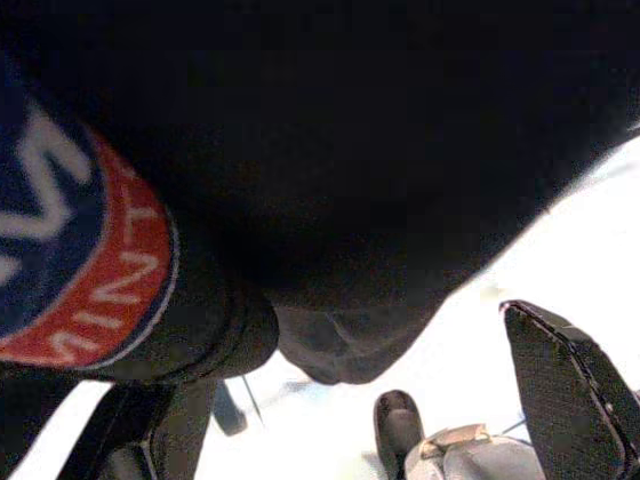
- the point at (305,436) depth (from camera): 61.8 cm
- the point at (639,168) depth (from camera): 78.8 cm
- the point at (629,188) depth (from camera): 77.2 cm
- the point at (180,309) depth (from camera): 6.3 cm
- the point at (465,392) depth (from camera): 63.9 cm
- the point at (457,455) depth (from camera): 32.5 cm
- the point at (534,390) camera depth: 9.2 cm
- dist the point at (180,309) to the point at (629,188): 89.8 cm
